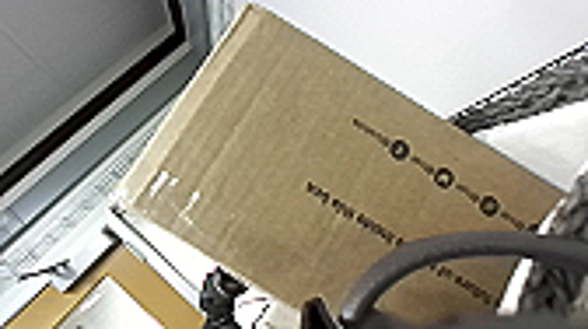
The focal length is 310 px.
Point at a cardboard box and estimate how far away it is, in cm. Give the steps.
Location: (302, 173)
Opposite edges: (277, 293), (398, 96)
Apparent size = sqrt((398 - 277)^2 + (293 - 96)^2) = 231 px
Actual size ≈ 11.4 cm
Depth = focal length * actual size / apparent size = 310 * 11.4 / 231 = 15.3 cm
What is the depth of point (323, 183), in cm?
14.7
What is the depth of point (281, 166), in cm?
14.4
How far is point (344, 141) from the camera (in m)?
0.149
